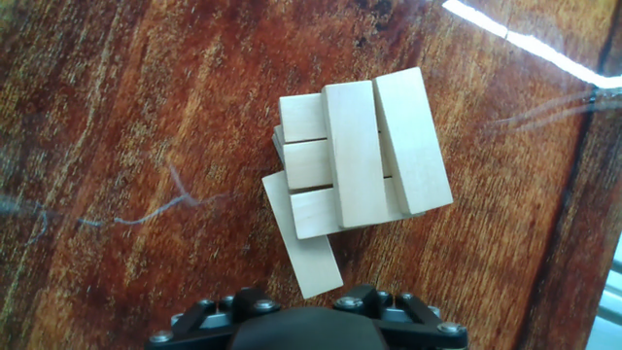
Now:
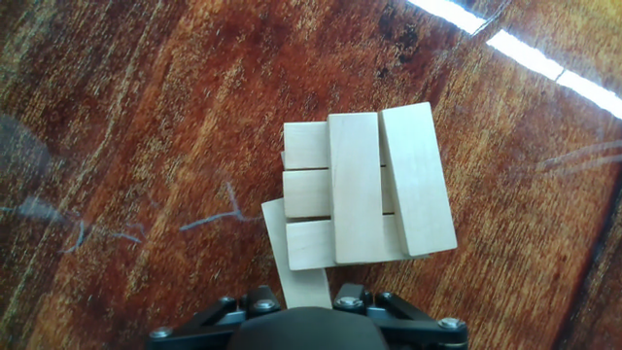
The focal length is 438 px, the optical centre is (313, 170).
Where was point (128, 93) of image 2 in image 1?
[106, 79]
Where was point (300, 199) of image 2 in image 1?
[302, 170]
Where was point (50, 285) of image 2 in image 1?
[45, 280]
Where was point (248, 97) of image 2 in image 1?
[230, 75]
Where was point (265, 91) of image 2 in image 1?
[247, 68]
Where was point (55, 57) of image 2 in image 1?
[23, 46]
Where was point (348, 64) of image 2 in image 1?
[327, 35]
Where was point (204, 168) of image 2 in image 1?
[193, 149]
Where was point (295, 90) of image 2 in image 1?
[277, 65]
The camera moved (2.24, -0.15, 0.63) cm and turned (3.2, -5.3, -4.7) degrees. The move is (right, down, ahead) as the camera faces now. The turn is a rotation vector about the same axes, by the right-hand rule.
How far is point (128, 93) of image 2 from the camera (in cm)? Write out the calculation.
Same point in image 1: (106, 79)
Lens distortion: small
With the camera's turn undone = (106, 79) rotated by (-3.2, 5.3, 4.7) degrees = (162, 93)
Parallax in x = 162 − 128 = 34 px
Pixels from centre = 162 − 313 = -151 px
Depth = (focal length × move right − pixels from centre × move ahead) ÷ parallax = (438 × 2.24 − (-151) × 0.63) ÷ 34 = (981.12 − (-95.13)) ÷ 34 = 1076.25 ÷ 34 = 31.7 cm
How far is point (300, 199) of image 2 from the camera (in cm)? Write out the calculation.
Same point in image 1: (302, 170)
Lens distortion: small
With the camera's turn undone = (302, 170) rotated by (-3.2, 5.3, 4.7) degrees = (342, 195)
Parallax in x = 342 − 300 = 42 px
Pixels from centre = 342 − 313 = 29 px
Depth = (focal length × move right − pixels from centre × move ahead) ÷ parallax = (438 × 2.24 − 29 × 0.63) ÷ 42 = (981.12 − 18.27) ÷ 42 = 962.85 ÷ 42 = 22.9 cm
